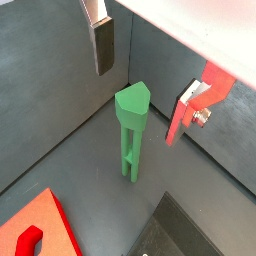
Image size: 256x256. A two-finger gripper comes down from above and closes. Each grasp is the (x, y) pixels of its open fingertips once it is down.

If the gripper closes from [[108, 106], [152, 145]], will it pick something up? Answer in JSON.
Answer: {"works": true}

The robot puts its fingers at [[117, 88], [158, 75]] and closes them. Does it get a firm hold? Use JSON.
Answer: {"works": false, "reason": "misses"}

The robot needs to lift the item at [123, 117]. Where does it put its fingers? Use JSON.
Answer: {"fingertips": [[107, 118], [156, 123]]}

